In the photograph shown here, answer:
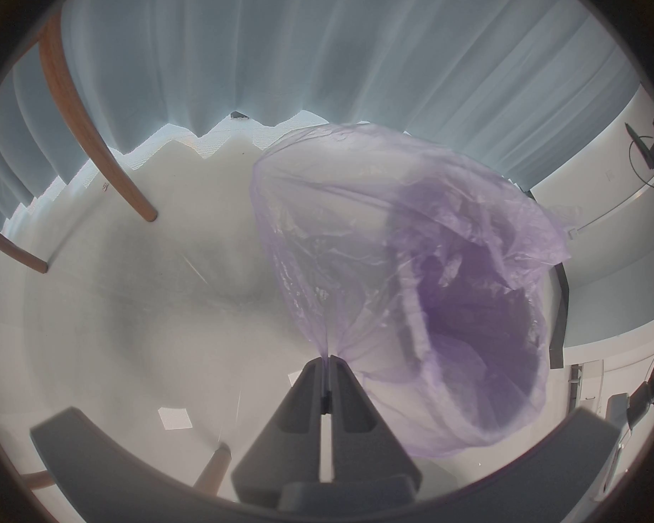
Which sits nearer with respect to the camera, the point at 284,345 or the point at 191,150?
the point at 284,345

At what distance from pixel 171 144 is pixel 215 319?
1.538ft

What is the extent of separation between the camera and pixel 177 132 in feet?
1.164

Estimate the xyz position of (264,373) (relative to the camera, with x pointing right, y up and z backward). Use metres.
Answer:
(-0.095, -0.171, -0.245)

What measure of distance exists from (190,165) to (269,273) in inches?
12.81

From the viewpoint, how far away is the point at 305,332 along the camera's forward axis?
287mm

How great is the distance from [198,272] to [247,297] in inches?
3.79

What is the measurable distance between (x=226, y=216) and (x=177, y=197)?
0.407 feet

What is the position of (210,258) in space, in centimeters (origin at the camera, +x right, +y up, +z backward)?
(-19.9, 0.5, -28.4)

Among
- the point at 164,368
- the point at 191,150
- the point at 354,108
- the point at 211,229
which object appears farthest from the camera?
the point at 354,108

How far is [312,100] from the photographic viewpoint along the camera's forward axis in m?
0.415

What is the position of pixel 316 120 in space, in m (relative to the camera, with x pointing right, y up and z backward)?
(-0.031, 0.432, -0.483)

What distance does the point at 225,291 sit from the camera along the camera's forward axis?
0.273 metres

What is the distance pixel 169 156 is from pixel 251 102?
0.788 feet

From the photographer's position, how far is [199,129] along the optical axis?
309mm

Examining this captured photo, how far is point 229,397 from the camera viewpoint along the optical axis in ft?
0.708

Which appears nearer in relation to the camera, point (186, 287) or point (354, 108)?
point (186, 287)

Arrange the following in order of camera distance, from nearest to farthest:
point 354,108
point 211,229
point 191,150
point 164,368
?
1. point 164,368
2. point 211,229
3. point 191,150
4. point 354,108

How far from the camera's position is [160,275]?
0.246m

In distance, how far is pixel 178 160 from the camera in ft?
1.082

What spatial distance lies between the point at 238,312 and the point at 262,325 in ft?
0.142

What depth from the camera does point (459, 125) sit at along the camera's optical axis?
52.4 cm

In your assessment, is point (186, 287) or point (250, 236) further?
point (250, 236)
